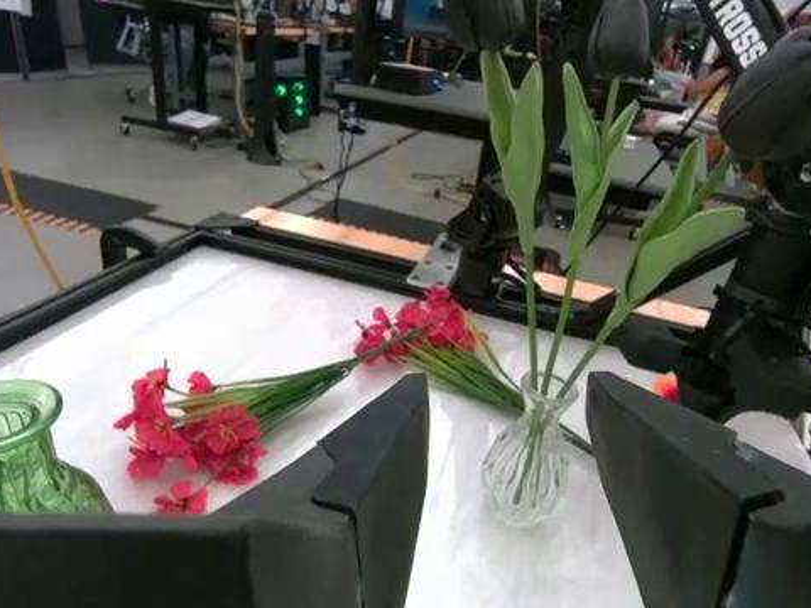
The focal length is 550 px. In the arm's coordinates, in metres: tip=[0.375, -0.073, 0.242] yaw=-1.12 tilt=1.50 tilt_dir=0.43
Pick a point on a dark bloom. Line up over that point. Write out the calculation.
Dark bloom: pixel (784, 95)
Going straight down, the gripper lands: below the image
Gap right in the image ≈ 0.093 m
Gap up in the image ≈ 0.110 m
Image right, in the arm's axes = (cos(yaw), sin(yaw)) = (cos(-1.12), sin(-1.12)) = (0.436, -0.900)
Image up, in the arm's axes = (-sin(yaw), cos(yaw)) = (0.900, 0.436)
Move = gap right · image right + gap up · image up = 0.093 · (0.436, -0.900) + 0.110 · (0.900, 0.436) = (0.140, -0.036) m
New position = tip + move = (0.375, -0.073) + (0.140, -0.036) = (0.515, -0.109) m
Length of the move = √(0.140² + (-0.036)²) = 0.145 m
Lined up before the move (within 0.02 m)? 0.145 ≥ 0.02, so no
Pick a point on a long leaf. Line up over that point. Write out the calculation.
Long leaf: pixel (673, 247)
Going straight down, the gripper lands: below the image
Gap right in the image ≈ 0.089 m
Gap up in the image ≈ 0.142 m
Image right, in the arm's axes = (cos(yaw), sin(yaw)) = (cos(-1.12), sin(-1.12)) = (0.436, -0.900)
Image up, in the arm's axes = (-sin(yaw), cos(yaw)) = (0.900, 0.436)
Move = gap right · image right + gap up · image up = 0.089 · (0.436, -0.900) + 0.142 · (0.900, 0.436) = (0.167, -0.018) m
New position = tip + move = (0.375, -0.073) + (0.167, -0.018) = (0.542, -0.091) m
Length of the move = √(0.167² + (-0.018)²) = 0.168 m
Lined up before the move (within 0.02 m)? 0.168 ≥ 0.02, so no
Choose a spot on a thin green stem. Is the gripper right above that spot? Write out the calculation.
Thin green stem: pixel (571, 277)
Going straight down, the gripper lands: below the image
Gap right in the image ≈ 0.074 m
Gap up in the image ≈ 0.229 m
Image right, in the arm's axes = (cos(yaw), sin(yaw)) = (cos(-1.12), sin(-1.12)) = (0.436, -0.900)
Image up, in the arm's axes = (-sin(yaw), cos(yaw)) = (0.900, 0.436)
Move = gap right · image right + gap up · image up = 0.074 · (0.436, -0.900) + 0.229 · (0.900, 0.436) = (0.238, 0.033) m
New position = tip + move = (0.375, -0.073) + (0.238, 0.033) = (0.613, -0.040) m
Length of the move = √(0.238² + 0.033²) = 0.240 m
Lined up (within 0.02 m)? 0.240 ≥ 0.02, so no
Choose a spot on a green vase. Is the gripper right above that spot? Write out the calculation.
Green vase: pixel (12, 475)
Going straight down, the gripper lands: below the image
Gap right in the image ≈ -0.177 m
Gap up in the image ≈ 0.090 m
Image right, in the arm's axes = (cos(yaw), sin(yaw)) = (cos(-1.12), sin(-1.12)) = (0.436, -0.900)
Image up, in the arm's axes = (-sin(yaw), cos(yaw)) = (0.900, 0.436)
Move = gap right · image right + gap up · image up = -0.177 · (0.436, -0.900) + 0.090 · (0.900, 0.436) = (0.004, 0.199) m
New position = tip + move = (0.375, -0.073) + (0.004, 0.199) = (0.379, 0.126) m
Length of the move = √(0.004² + 0.199²) = 0.199 m
Lined up (within 0.02 m)? 0.199 ≥ 0.02, so no
